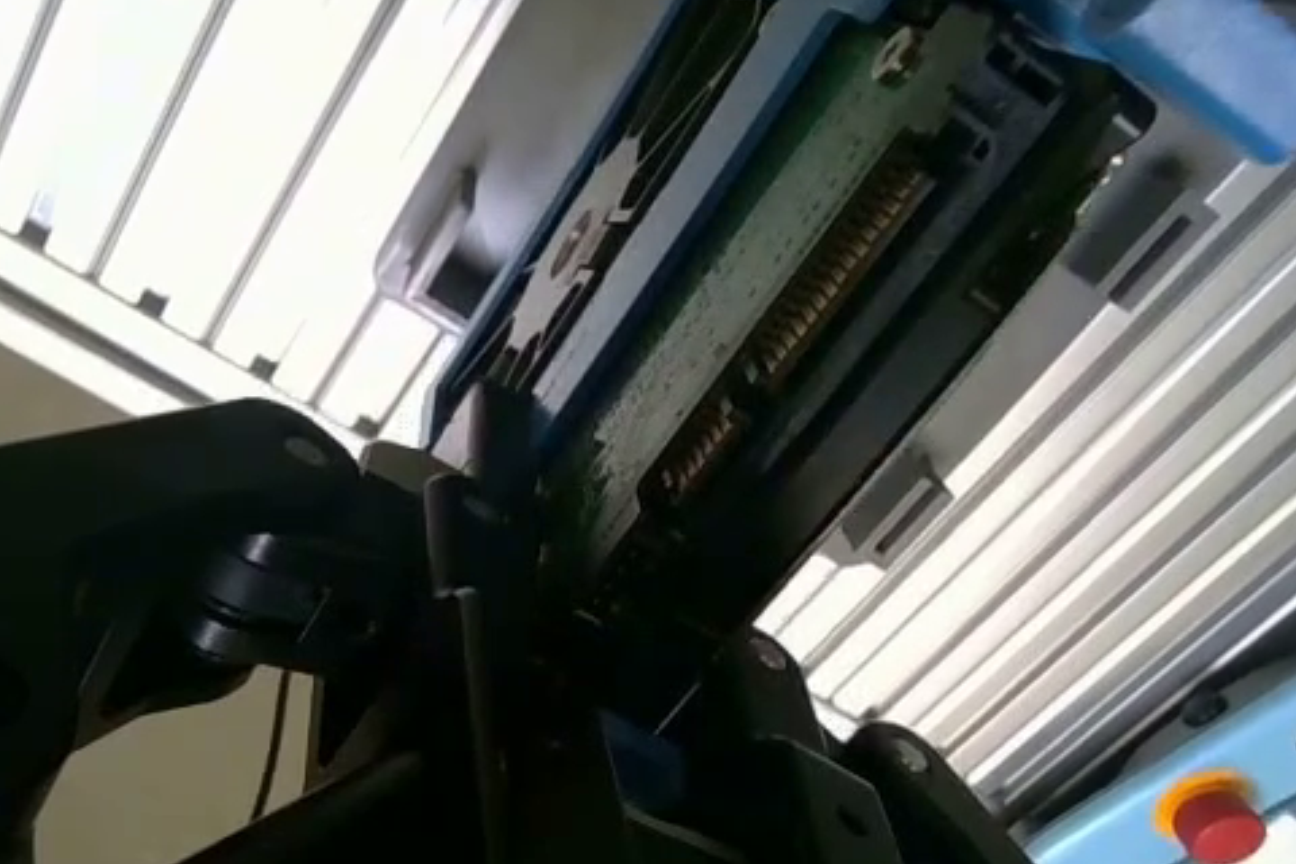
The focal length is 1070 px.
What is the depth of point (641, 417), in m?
0.12
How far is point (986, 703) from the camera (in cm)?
44.1
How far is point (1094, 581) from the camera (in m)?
0.41
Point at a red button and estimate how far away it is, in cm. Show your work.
Pixel: (1216, 824)
Opposite edges: (1186, 850), (1251, 806)
Size in pixels = sqrt((1251 - 1186)^2 + (850 - 806)^2) = 78 px
Real size: about 2.8 cm
Distance from the camera = focal length * real size / size in pixels = 1070 * 2.8 / 78 = 38.4 cm
